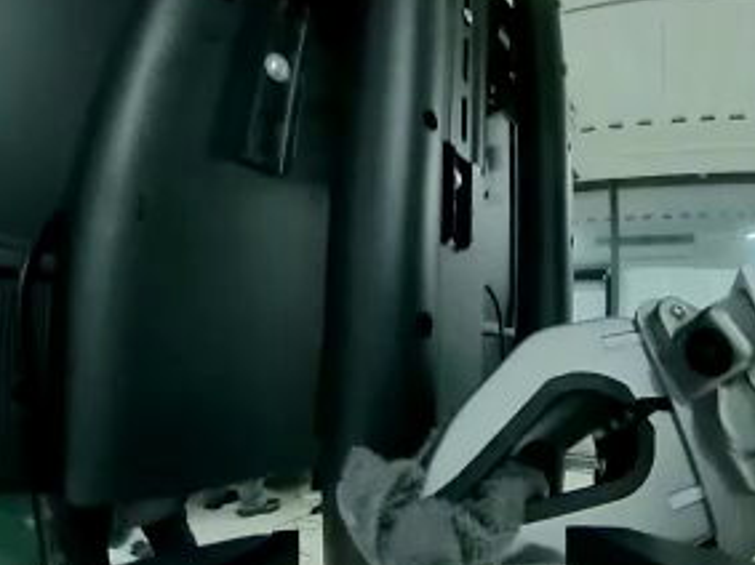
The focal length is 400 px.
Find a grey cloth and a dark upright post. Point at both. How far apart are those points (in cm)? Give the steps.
Grey cloth: at (422, 529), depth ≈ 10.7 cm
Dark upright post: at (382, 198), depth ≈ 15.8 cm
Difference across the image ≈ 11.3 cm
Depth difference = 15.8 - 10.7 = 5.1 cm
Distance = √(difference across the image² + depth difference²) = √(11.3² + 5.1²) = 12.4 cm
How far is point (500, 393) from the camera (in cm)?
14.6
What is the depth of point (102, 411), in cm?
15.0
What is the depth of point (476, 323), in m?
0.406
